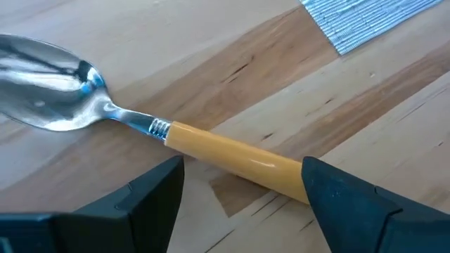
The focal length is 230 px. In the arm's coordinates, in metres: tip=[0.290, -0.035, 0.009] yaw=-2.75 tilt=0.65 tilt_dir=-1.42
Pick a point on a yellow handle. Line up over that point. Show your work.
Yellow handle: at (233, 158)
Going straight down, the gripper lands at: (246, 168)
Error right in the picture ≈ -0.007 m
Error up in the picture ≈ 0.004 m
Picture right, in the arm's axes = (cos(yaw), sin(yaw)) = (cos(-2.75), sin(-2.75)) = (-0.924, -0.382)
Picture up, in the arm's axes = (-sin(yaw), cos(yaw)) = (0.382, -0.924)
Move = error right × picture right + error up × picture up = -0.007 × (-0.924, -0.382) + 0.004 × (0.382, -0.924) = (0.008, -0.001) m
Goal = tip + move = (0.290, -0.035) + (0.008, -0.001) = (0.298, -0.036) m
Length of the move = √(0.008² + (-0.001)²) = 0.008 m
Lined up to begin with (within 0.02 m)? 0.008 < 0.02, so yes
